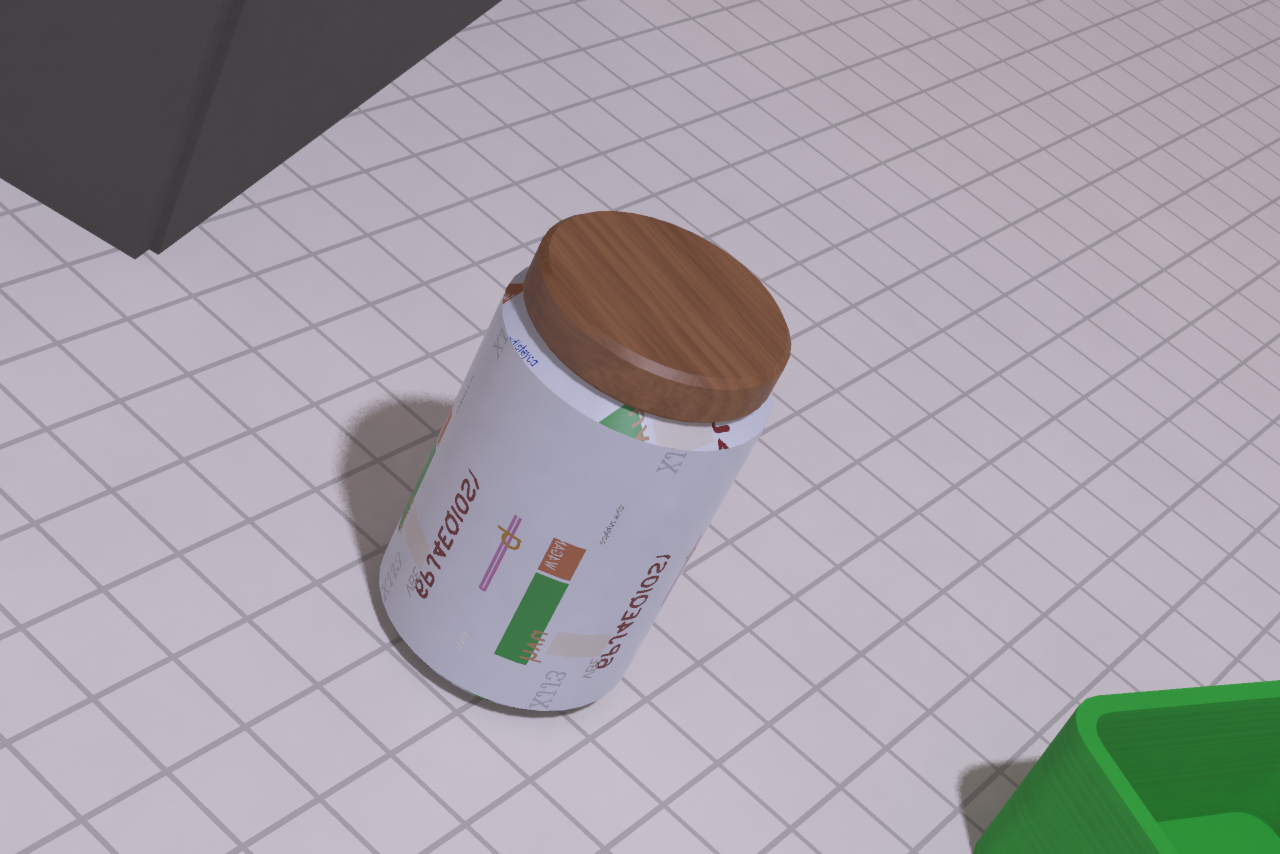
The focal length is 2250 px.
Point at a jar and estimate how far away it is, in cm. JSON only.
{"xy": [583, 460], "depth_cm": 56.5}
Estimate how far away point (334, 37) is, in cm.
76.0
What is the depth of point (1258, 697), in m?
0.66
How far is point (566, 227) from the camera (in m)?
0.58
